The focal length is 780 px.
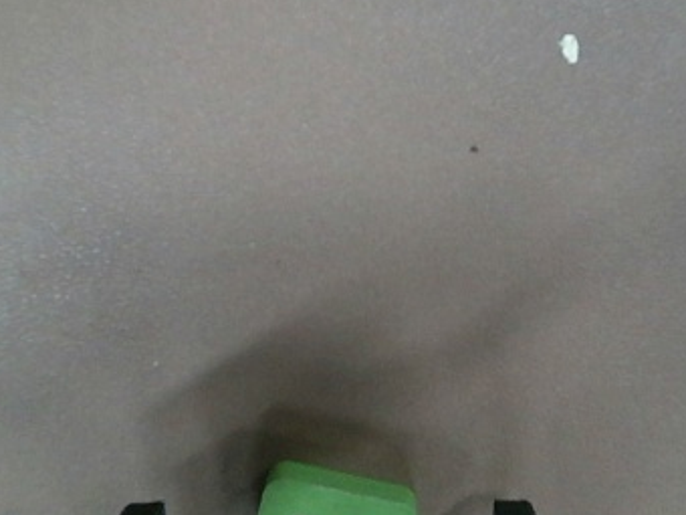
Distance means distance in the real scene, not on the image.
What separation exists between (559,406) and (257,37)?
9.2 centimetres

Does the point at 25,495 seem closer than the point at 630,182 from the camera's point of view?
No

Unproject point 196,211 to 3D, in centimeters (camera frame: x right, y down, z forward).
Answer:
(-2.8, -0.9, 15.1)

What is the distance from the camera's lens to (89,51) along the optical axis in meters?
0.146

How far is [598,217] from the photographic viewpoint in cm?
14.5

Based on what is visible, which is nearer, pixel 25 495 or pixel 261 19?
pixel 261 19

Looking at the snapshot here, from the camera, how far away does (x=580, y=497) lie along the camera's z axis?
0.158 m

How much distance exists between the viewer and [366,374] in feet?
0.509

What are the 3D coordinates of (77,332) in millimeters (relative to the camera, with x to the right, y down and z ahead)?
(-53, 15, 158)

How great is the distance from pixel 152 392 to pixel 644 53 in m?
0.115

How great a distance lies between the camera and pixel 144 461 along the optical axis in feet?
0.534

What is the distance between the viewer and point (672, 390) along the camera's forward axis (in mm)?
151

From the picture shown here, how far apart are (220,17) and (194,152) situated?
25mm

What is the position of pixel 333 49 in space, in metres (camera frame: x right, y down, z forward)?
(-0.002, -0.038, 0.142)

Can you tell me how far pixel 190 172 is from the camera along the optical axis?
5.87 inches

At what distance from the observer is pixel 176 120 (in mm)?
147

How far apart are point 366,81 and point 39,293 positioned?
0.076 metres

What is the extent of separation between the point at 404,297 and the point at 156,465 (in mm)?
62

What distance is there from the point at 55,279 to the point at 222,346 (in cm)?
3.5

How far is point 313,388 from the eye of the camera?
0.514ft
